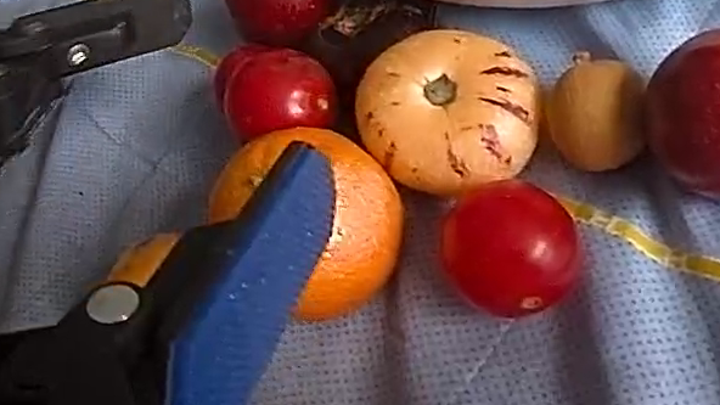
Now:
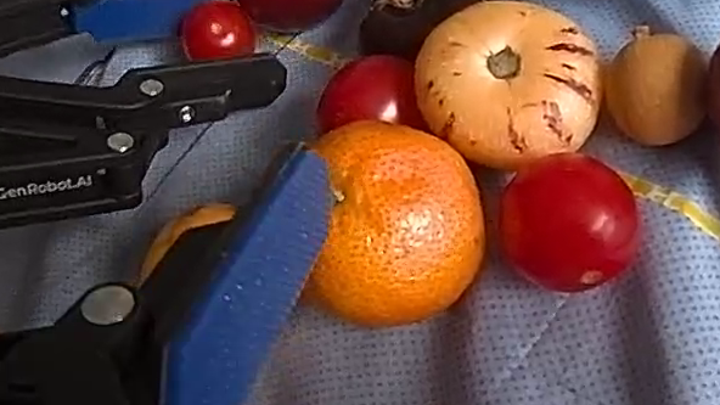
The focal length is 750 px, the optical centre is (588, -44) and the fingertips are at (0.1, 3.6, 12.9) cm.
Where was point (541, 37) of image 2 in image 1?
[476, 62]
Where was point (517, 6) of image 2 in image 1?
[455, 34]
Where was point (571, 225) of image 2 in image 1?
[511, 251]
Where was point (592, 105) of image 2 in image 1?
[531, 128]
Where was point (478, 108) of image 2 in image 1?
[417, 136]
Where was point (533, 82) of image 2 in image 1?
[469, 106]
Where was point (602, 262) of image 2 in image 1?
[543, 287]
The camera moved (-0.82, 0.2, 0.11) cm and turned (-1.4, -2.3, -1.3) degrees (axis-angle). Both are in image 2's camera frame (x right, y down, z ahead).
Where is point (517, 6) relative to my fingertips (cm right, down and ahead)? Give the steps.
In image 1: (455, 34)
Lens distortion: small
Without the rotation = (455, 34) rotated by (1.4, 2.3, 1.3) degrees = (485, 12)
Parallax in x = 485 − 517 = -32 px
Pixels from centre = 485 − 588 = -103 px
Depth = (focal length × move right − pixels from centre × move ahead) / parallax = (750 × (-0.82) − (-103) × 0.11) / (-32) = (-615 − (-11.33)) / (-32) = -603.67 / (-32) = 18.9 cm
Right of the camera = (x − centre x) × depth / focal length = (517 − 588) × 18.9 / 750 = -1.8 cm
Down from the camera = (y − centre y) × depth / focal length = (6 − (-44)) × 18.9 / 750 = 1.3 cm
Offset = (right, down, depth) − fingertips = (-1.8, 1.3, 18.9) − (0.1, 3.6, 12.9) = (-1.9, -2.3, 6.0) cm
Between the fingers? no
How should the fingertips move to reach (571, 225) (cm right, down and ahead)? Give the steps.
In image 1: (511, 251)
Lens distortion: too large to triangulate
Estimated depth ≈ 14.7 cm
Right of the camera ≈ -0.3 cm
Down from the camera ≈ 5.5 cm
Offset = (right, down, depth) − fingertips = (-0.3, 5.5, 14.7) − (0.1, 3.6, 12.9) = (-0.4, 1.9, 1.8) cm
Between the fingers? no
